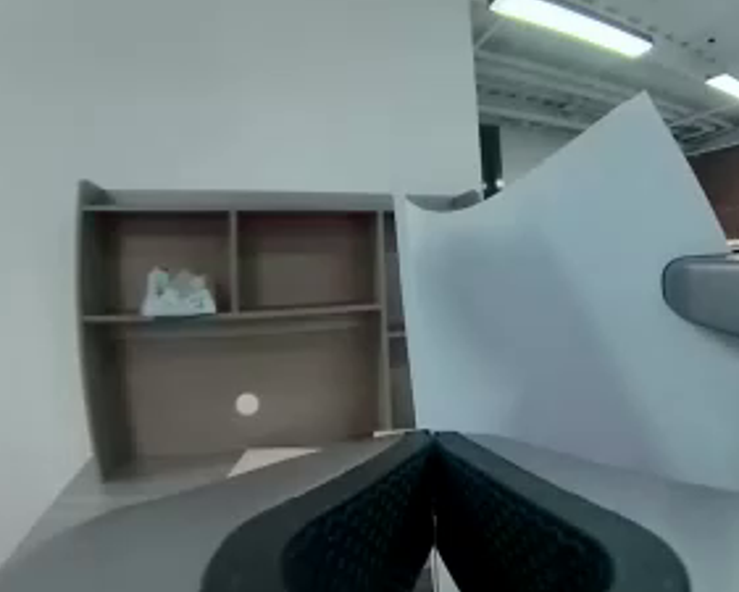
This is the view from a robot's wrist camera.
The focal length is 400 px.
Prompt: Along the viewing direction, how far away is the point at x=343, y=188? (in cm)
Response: 95.6

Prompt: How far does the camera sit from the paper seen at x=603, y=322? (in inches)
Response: 5.5

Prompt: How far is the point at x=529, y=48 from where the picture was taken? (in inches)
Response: 99.7

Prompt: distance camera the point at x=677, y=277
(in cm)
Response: 12.7

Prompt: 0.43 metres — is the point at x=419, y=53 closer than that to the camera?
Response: No.

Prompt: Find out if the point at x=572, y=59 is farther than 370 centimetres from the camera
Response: No.

